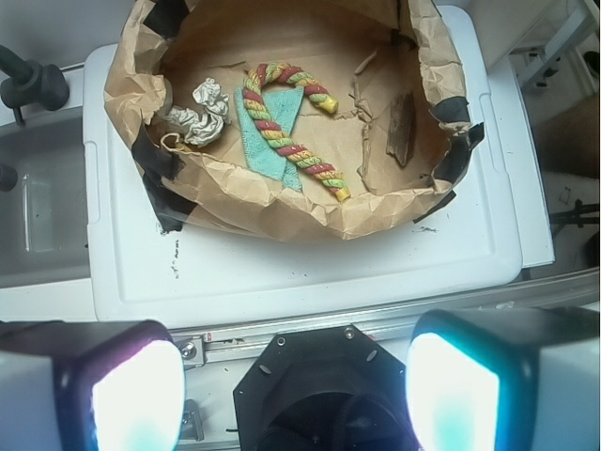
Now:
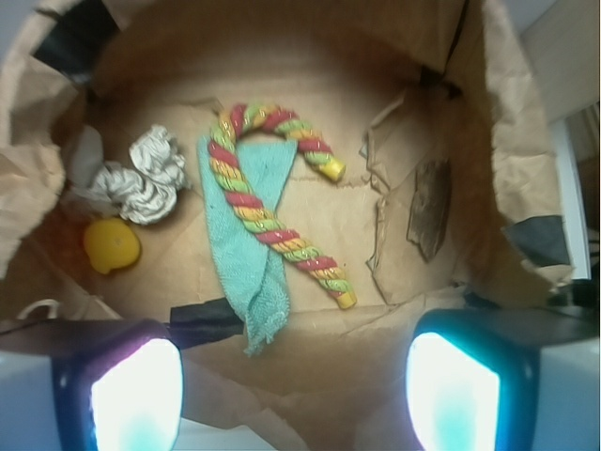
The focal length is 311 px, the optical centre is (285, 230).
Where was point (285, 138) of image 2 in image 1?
[294, 86]
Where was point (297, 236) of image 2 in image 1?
[305, 149]
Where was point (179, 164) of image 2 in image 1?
[225, 100]
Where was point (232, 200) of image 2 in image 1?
[260, 126]
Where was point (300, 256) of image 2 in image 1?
[308, 162]
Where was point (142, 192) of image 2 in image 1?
[200, 121]
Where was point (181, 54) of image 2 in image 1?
[221, 33]
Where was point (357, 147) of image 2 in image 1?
[347, 91]
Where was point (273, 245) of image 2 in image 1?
[289, 156]
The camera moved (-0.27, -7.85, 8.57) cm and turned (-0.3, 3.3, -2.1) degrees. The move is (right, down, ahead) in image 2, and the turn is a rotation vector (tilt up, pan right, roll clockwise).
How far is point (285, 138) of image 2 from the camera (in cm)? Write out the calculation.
Same point in image 1: (294, 86)
Lens distortion: small
With the camera's turn undone = (294, 86) rotated by (0.3, -3.3, 2.1) degrees = (281, 84)
Shift in y = 84 - 138 = -54 px
Pixels from centre = 84 - 230 = -146 px
Depth = (focal length * move down - pixels from centre * move ahead) / shift = (311 * (-7.85) - (-146) * 8.57) / (-54) = (-2441.35 - (-1251.22)) / (-54) = -1190.13 / (-54) = 22.0 cm
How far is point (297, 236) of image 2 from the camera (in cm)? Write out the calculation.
Same point in image 1: (305, 149)
Lens distortion: small
With the camera's turn undone = (305, 149) rotated by (0.3, -3.3, 2.1) degrees = (290, 148)
Shift in y = 148 - 236 = -88 px
Pixels from centre = 148 - 230 = -82 px
Depth = (focal length * move down - pixels from centre * move ahead) / shift = (311 * (-7.85) - (-82) * 8.57) / (-88) = (-2441.35 - (-702.74)) / (-88) = -1738.61 / (-88) = 19.8 cm
